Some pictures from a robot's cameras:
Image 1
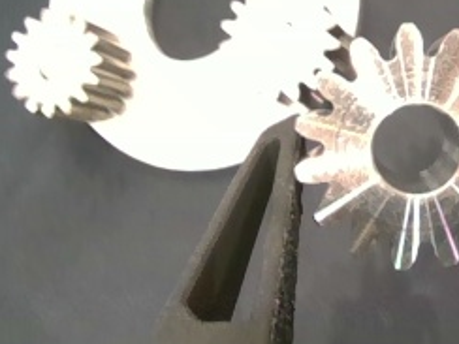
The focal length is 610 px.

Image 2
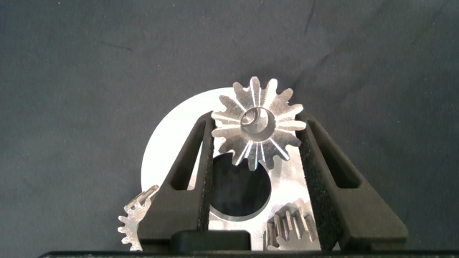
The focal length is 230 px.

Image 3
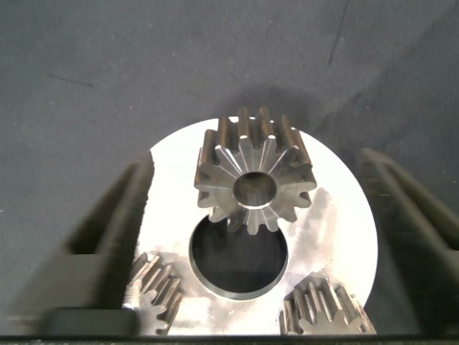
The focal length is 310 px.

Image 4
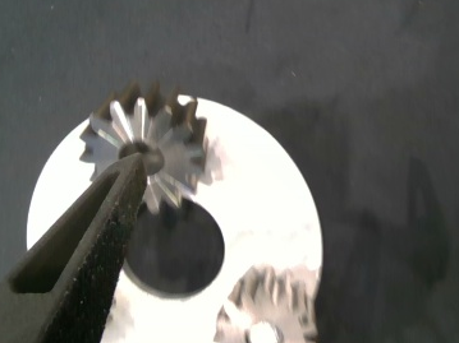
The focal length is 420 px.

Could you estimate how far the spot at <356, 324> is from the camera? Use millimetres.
around 191 millimeters
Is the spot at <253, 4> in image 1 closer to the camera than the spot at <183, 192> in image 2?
no
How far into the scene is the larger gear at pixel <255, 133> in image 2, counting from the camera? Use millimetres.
around 105 millimeters
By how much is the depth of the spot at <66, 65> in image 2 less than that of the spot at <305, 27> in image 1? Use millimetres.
53 millimeters
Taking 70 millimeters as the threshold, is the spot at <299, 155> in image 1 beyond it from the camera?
yes
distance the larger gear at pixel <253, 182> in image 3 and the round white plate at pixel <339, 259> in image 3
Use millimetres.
around 69 millimeters
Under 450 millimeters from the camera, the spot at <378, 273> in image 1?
yes
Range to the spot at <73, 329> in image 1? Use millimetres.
around 286 millimeters
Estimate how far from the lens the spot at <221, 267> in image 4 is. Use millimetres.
around 196 millimeters
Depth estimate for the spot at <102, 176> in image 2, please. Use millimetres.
around 182 millimeters
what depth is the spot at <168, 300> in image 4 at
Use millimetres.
around 199 millimeters
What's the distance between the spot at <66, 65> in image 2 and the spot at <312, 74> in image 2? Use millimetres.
around 179 millimeters
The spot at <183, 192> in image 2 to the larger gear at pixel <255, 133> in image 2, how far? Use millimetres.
around 44 millimeters
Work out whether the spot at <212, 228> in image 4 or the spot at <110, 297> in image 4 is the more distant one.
the spot at <212, 228> in image 4
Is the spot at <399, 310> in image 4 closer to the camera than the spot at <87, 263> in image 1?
yes
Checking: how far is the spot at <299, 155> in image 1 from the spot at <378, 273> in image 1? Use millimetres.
around 141 millimeters
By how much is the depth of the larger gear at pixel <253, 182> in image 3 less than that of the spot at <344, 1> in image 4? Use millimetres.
66 millimeters
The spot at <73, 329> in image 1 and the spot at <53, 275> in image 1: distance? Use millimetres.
around 26 millimeters
